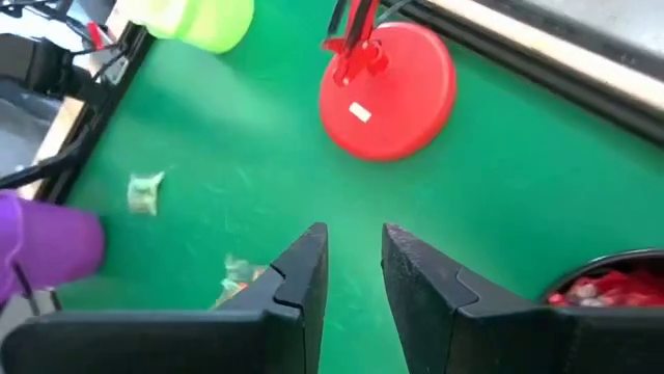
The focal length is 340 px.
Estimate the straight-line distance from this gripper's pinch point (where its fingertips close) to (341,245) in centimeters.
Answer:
26.7

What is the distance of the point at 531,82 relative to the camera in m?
0.305

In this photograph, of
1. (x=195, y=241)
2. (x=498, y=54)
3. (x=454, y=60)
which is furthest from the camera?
(x=195, y=241)

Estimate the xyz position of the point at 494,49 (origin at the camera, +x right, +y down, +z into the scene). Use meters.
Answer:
(0.154, -0.129, 0.316)

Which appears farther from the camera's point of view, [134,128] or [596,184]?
[134,128]

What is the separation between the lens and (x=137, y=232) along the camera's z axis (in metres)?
0.543

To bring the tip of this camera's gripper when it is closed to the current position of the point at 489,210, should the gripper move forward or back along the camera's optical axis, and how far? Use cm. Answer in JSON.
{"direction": "forward", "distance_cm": 19.9}

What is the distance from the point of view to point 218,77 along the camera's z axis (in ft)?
1.654

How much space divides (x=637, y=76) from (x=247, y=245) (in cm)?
42.2

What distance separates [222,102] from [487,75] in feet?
1.155

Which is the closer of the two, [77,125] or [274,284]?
[274,284]

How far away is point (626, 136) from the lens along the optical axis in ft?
0.878

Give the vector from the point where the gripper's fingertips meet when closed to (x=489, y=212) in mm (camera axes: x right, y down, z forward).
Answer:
(134, 6, 199)

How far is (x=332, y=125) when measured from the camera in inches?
14.56

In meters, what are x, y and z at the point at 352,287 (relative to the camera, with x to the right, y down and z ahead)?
(0.022, 0.108, 0.359)

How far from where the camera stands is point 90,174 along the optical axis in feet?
2.086

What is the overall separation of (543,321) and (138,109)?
0.678 metres

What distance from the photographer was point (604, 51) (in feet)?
0.915

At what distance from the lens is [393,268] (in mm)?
91

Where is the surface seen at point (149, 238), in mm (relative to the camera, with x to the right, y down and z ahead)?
(-285, 82, 527)

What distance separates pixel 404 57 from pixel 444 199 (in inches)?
5.77

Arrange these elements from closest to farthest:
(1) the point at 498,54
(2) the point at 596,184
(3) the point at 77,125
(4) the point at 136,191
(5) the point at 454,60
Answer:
(2) the point at 596,184
(1) the point at 498,54
(5) the point at 454,60
(4) the point at 136,191
(3) the point at 77,125

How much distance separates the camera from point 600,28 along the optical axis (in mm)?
283

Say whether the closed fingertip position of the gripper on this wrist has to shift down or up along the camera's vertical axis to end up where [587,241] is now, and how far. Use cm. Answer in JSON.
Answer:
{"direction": "down", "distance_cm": 2.7}

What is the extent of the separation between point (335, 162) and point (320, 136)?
40 millimetres

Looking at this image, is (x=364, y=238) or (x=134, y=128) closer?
(x=364, y=238)

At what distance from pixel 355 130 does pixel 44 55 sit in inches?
19.87
